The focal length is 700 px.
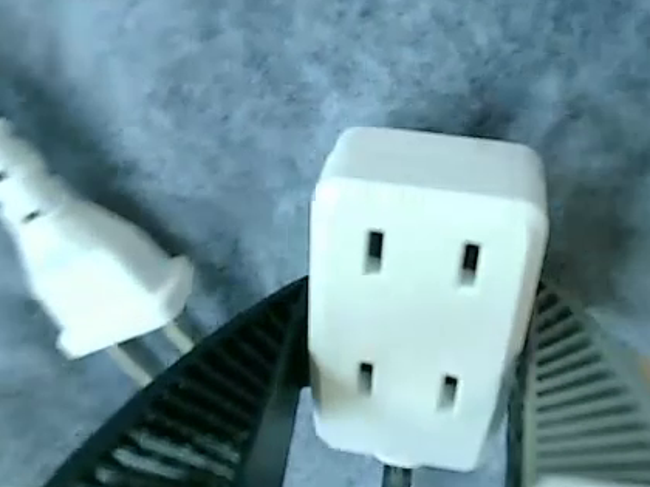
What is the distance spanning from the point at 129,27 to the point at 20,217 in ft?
0.122

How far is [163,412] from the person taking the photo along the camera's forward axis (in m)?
0.097

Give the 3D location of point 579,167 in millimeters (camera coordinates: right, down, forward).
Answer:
(42, -12, 113)

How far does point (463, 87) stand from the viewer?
0.108 metres

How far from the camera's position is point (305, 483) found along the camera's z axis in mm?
154

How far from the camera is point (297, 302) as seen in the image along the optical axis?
0.399 feet

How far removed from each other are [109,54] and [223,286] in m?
0.045

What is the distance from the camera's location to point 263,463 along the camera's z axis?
100 mm

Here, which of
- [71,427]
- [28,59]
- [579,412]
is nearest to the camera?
[579,412]

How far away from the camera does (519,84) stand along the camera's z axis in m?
0.107

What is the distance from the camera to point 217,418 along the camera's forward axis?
97 millimetres

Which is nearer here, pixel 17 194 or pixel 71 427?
pixel 17 194

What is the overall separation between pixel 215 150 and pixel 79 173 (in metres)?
0.024

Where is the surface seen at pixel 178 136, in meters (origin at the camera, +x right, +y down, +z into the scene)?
(-0.024, -0.018, 0.117)

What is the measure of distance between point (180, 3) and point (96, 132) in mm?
27

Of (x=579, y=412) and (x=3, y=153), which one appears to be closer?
(x=579, y=412)

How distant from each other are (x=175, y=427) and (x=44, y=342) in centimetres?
5.9

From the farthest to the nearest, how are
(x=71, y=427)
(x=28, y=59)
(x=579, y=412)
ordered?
(x=71, y=427) > (x=28, y=59) > (x=579, y=412)

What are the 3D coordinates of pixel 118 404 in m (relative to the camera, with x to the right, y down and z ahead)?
(-0.042, 0.033, 0.148)

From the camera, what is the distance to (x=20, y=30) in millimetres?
111

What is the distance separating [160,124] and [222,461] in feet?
0.181

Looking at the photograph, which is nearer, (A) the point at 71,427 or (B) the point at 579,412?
(B) the point at 579,412

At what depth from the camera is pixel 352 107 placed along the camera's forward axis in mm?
111
